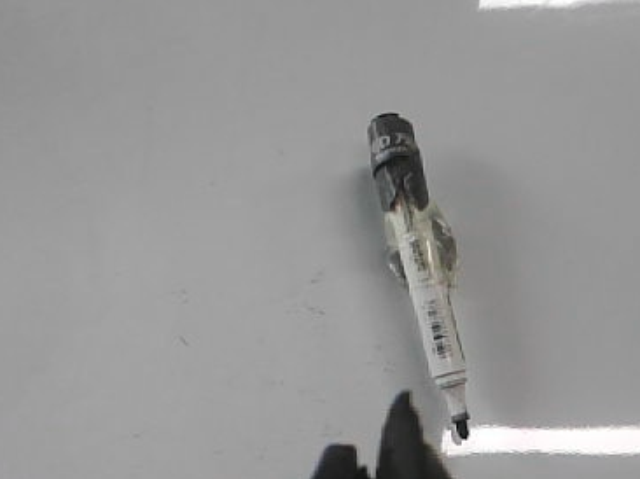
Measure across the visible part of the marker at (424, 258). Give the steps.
True size ≈ 11.1 cm
Edges: (373, 118), (466, 372)
Size in the image = sqrt((466 - 373)^2 + (372 - 118)^2) = 270 px
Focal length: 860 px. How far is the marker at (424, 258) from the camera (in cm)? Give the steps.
Distance = focal length * true size / size in the image = 860 * 11.1 / 270 = 35.4 cm
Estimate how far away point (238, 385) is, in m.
0.36
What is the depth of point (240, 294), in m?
0.37
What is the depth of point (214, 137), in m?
0.38
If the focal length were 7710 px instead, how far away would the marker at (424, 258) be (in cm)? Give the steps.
Distance = focal length * true size / size in the image = 7710 * 11.1 / 270 = 317.0 cm
